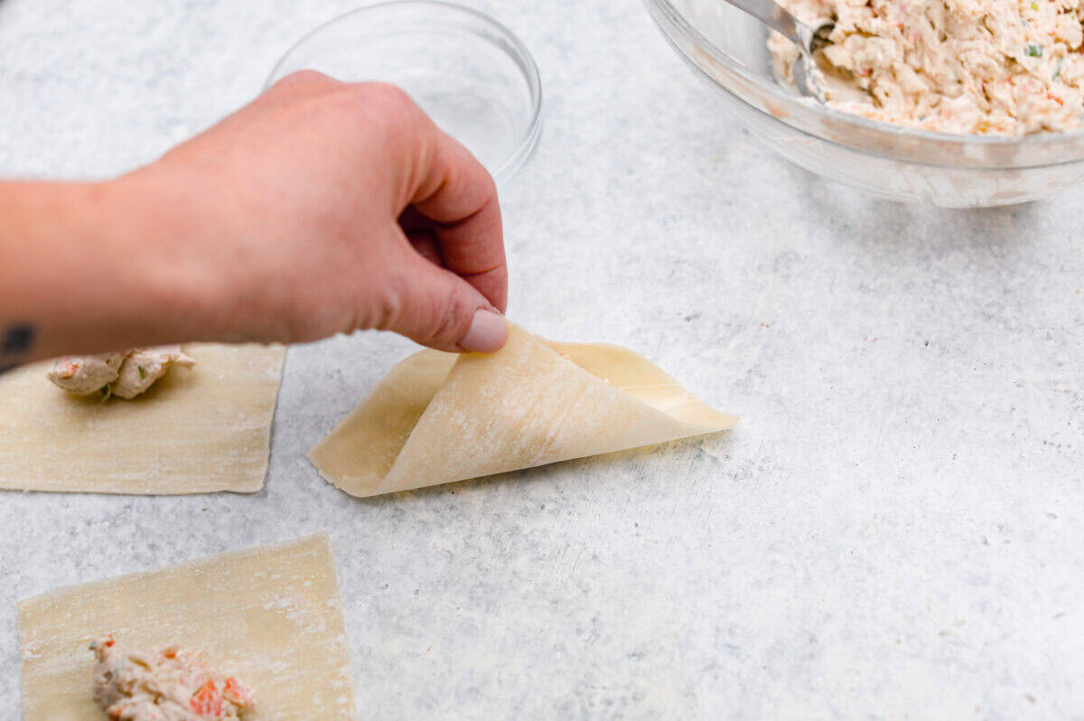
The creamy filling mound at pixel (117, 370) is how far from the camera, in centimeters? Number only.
38.0
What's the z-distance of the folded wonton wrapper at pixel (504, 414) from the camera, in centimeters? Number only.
35.0
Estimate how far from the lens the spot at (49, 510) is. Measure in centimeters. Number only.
37.3
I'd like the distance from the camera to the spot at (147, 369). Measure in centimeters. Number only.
37.9
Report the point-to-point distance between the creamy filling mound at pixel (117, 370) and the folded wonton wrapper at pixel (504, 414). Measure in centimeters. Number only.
11.9
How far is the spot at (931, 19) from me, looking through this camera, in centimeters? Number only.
35.3
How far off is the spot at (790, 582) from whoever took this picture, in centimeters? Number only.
34.1
